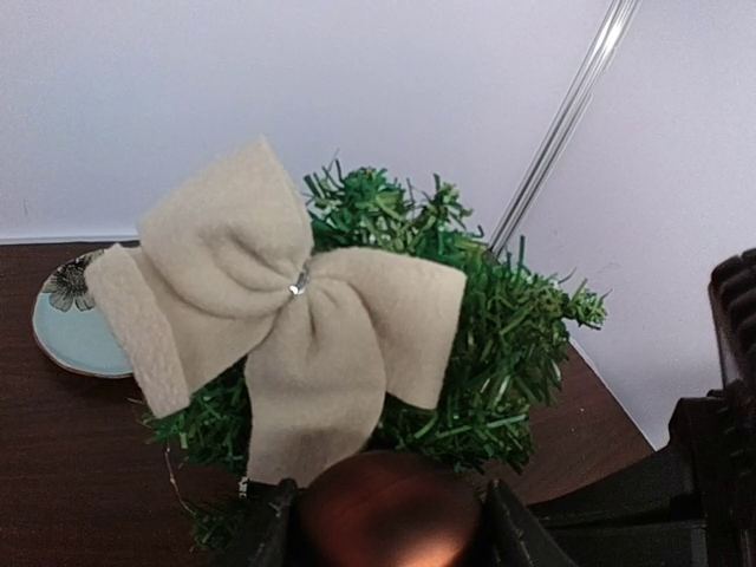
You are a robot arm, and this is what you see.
What is the beige felt bow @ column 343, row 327's position relative to the fingertips, in the tool frame (cm)? Positive means left and down and forward.
(+1.4, -3.5, +3.1)
Estimate the distance between the fingertips and the glossy copper-brown ball. I need it in cm.
2.7
lateral delta fingertips to the plate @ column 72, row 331
I need it in cm. Positive means left.
+32.8
